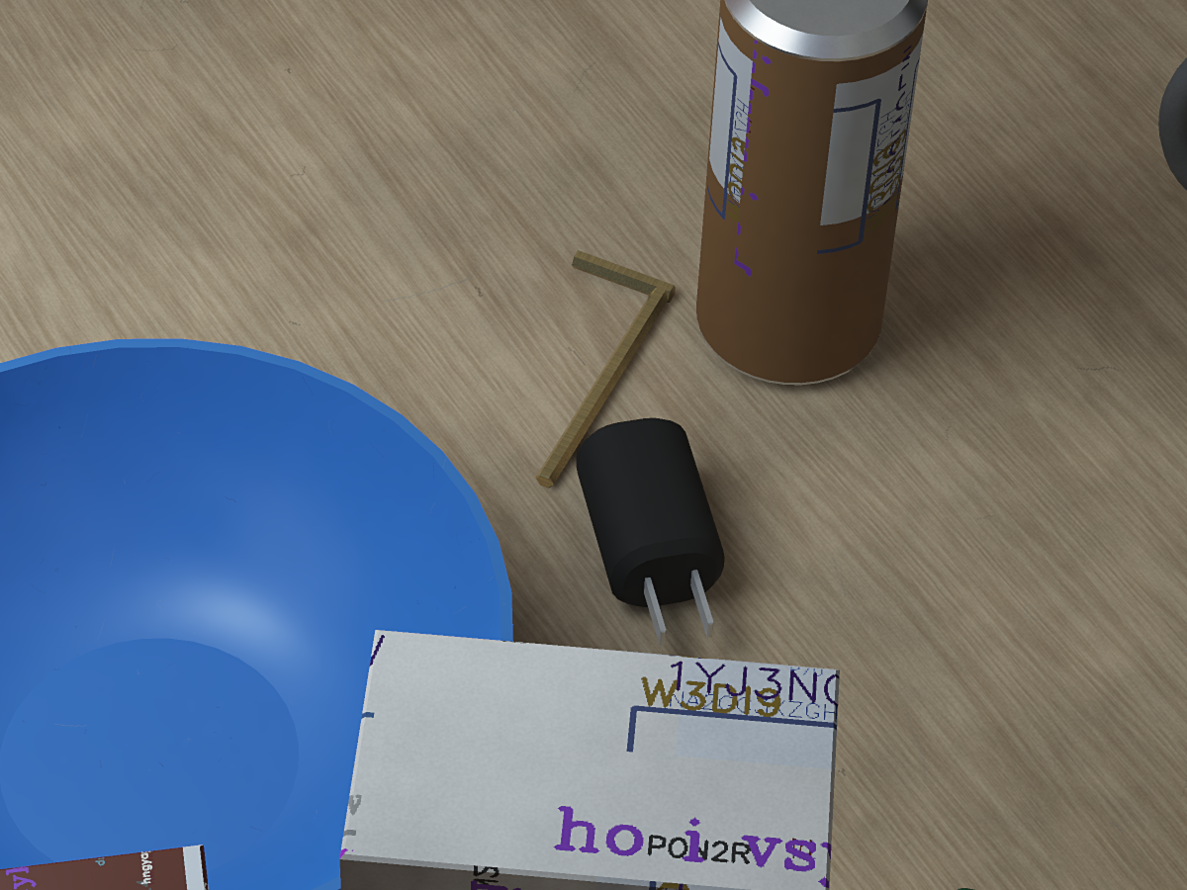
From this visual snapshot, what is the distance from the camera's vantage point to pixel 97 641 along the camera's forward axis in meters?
0.908

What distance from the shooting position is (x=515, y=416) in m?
0.967

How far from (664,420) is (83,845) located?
19.3 cm

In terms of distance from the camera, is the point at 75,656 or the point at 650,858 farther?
the point at 75,656

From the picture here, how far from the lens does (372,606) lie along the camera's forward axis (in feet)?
2.944

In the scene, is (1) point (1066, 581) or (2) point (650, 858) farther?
(1) point (1066, 581)

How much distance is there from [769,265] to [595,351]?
0.069 metres

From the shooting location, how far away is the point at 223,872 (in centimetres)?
86.3

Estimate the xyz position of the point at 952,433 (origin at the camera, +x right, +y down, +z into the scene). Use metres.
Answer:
(0.100, -0.003, 0.968)

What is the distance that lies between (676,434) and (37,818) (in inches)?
7.79

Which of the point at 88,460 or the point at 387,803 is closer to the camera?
the point at 387,803

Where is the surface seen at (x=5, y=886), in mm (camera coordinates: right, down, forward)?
(-108, 81, 639)

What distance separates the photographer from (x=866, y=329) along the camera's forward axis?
968mm

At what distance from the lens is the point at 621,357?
976 mm

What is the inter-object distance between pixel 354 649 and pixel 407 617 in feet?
0.061

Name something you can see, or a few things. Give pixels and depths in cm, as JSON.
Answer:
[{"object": "can", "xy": [804, 181], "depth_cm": 91.0}]

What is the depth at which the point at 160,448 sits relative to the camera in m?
0.911

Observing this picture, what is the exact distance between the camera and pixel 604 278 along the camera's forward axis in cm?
100.0
